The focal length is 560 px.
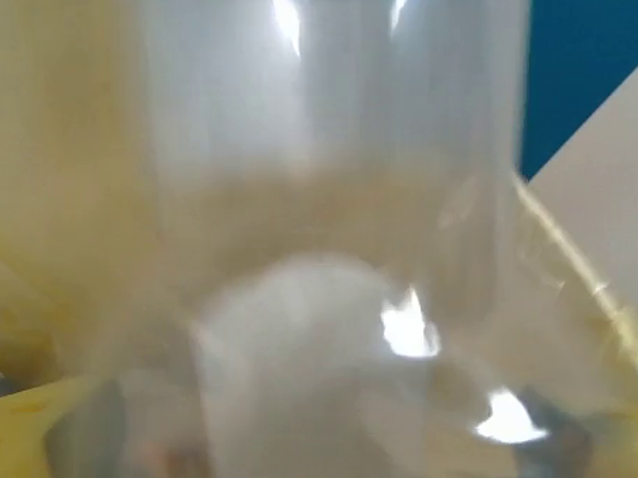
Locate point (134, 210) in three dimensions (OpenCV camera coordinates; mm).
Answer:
(-53, -8, 159)

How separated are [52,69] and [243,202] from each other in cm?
6.1

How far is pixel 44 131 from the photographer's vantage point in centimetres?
14.3

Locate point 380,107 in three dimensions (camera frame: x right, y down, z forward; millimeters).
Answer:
(18, -38, 158)

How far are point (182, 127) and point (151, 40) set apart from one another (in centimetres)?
2.6

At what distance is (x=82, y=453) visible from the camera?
0.08m

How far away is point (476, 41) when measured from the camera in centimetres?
15.6

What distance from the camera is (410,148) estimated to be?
16.2 centimetres

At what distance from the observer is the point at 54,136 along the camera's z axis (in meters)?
0.14

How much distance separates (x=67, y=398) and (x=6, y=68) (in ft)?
0.30

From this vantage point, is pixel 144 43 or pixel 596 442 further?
pixel 144 43

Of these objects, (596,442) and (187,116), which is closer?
(596,442)

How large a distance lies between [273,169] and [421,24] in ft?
0.19

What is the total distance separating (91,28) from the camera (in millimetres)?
138

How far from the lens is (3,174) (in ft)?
0.47

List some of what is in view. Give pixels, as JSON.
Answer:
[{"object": "clear bottle", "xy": [314, 152]}]

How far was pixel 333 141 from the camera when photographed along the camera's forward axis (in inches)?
6.30
